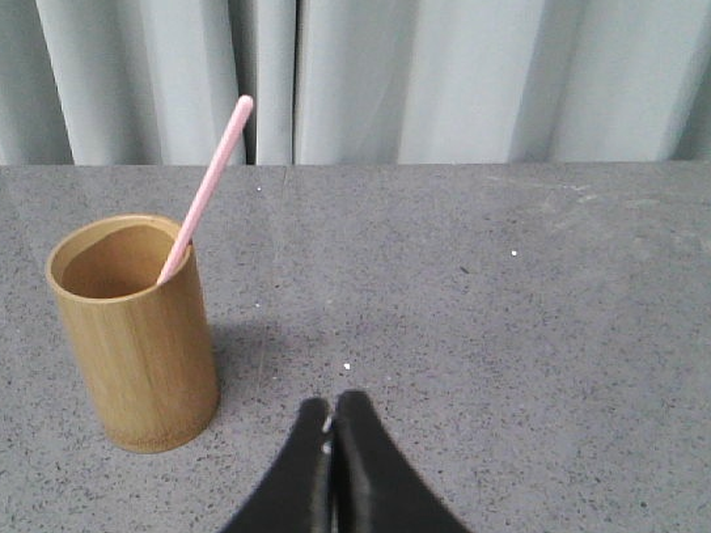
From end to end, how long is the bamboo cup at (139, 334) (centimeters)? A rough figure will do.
15 centimeters

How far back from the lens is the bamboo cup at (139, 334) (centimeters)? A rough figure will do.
35 centimeters

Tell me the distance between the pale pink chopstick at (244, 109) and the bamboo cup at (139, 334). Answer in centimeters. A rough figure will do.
13 centimeters

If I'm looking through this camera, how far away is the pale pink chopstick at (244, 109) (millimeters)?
332 millimeters

